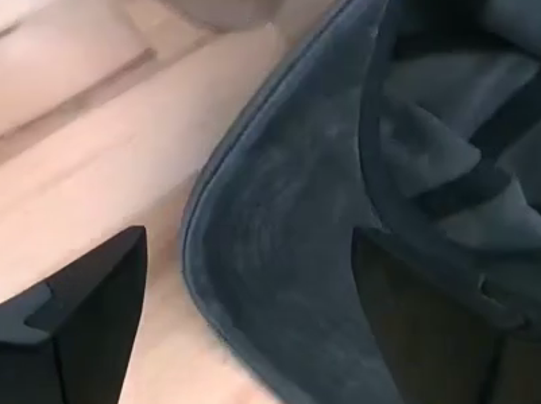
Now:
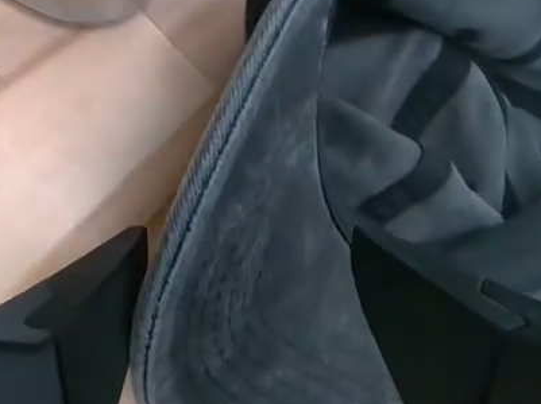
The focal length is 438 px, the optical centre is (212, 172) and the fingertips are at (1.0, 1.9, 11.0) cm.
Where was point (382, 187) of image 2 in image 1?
[435, 184]
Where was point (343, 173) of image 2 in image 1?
[402, 164]
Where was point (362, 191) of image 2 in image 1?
[417, 184]
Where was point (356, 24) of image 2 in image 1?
[450, 40]
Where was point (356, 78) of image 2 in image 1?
[441, 89]
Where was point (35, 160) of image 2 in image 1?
[176, 122]
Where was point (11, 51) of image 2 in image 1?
[171, 44]
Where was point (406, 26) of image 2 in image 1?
[504, 47]
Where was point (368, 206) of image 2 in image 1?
[423, 199]
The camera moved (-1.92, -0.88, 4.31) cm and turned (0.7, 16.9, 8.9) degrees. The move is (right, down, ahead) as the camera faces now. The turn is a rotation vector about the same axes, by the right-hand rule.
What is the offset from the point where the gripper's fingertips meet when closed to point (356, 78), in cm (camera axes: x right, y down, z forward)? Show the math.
In image 1: (441, 89)
Lens distortion: small
Without the rotation = (441, 89) rotated by (-0.7, -16.9, -8.9) degrees = (282, 80)
Disparity in x = 282 − 356 = -74 px
Pixels from centre = 282 − 212 = 70 px
Depth = (focal length × move right − pixels from centre × move ahead) ÷ disparity = (438 × (-1.92) − 70 × 4.31) ÷ (-74) = (-840.96 − 301.7) ÷ (-74) = -1142.66 ÷ (-74) = 15.4 cm
Right of the camera = (x − centre x) × depth ÷ focal length = (356 − 212) × 15.4 ÷ 438 = 5.1 cm
Down from the camera = (y − centre y) × depth ÷ focal length = (78 − 172) × 15.4 ÷ 438 = -3.3 cm
Offset = (right, down, depth) − fingertips = (5.1, -3.3, 15.4) − (1.0, 1.9, 11.0) = (4.1, -5.2, 4.4) cm
Between the fingers? no
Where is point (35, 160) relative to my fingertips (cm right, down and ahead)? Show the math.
In image 1: (176, 122)
Lens distortion: small
Without the rotation = (176, 122) rotated by (-0.7, -16.9, -8.9) degrees = (32, 141)
Disparity in y = 141 − 160 = -19 px
Pixels from centre = 141 − 172 = -31 px
Depth = (focal length × move down − pixels from centre × move ahead) ÷ disparity = (438 × (-0.88) − (-31) × 4.31) ÷ (-19) = (-385.44 − (-133.61)) ÷ (-19) = -251.83 ÷ (-19) = 13.3 cm
Right of the camera = (x − centre x) × depth ÷ focal length = (35 − 212) × 13.3 ÷ 438 = -5.4 cm
Down from the camera = (y − centre y) × depth ÷ focal length = (160 − 172) × 13.3 ÷ 438 = -0.4 cm
Offset = (right, down, depth) − fingertips = (-5.4, -0.4, 13.3) − (1.0, 1.9, 11.0) = (-6.4, -2.3, 2.3) cm
Between the fingers? no
